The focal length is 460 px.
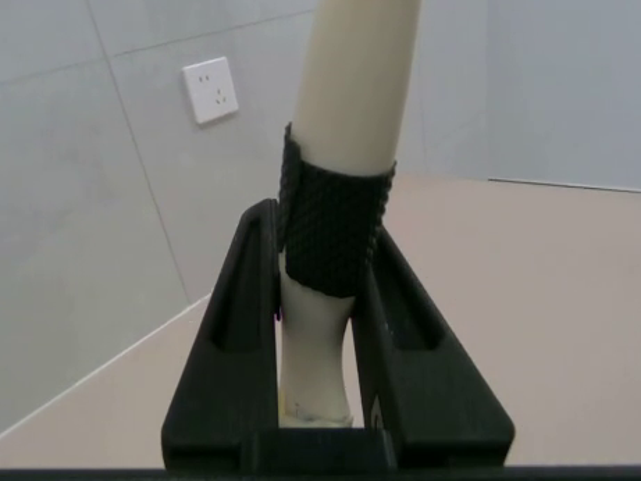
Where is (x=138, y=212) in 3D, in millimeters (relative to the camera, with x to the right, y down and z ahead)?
(-238, -37, 581)

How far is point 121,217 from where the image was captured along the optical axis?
0.564 m

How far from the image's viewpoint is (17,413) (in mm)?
519

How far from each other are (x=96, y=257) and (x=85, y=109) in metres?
0.180

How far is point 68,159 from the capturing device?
1.629 feet

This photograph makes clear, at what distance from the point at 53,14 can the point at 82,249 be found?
26.0cm

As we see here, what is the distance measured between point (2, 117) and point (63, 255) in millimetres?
165

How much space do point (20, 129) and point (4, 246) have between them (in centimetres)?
12.7

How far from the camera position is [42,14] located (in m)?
0.449

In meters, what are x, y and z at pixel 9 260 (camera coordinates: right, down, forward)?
(-0.342, 0.022, 0.473)

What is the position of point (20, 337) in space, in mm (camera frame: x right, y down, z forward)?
(-349, 113, 501)

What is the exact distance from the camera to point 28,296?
49.8 cm

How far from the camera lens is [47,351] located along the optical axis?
530 millimetres

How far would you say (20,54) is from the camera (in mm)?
440

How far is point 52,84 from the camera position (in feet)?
1.529

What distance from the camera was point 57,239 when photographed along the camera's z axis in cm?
50.9
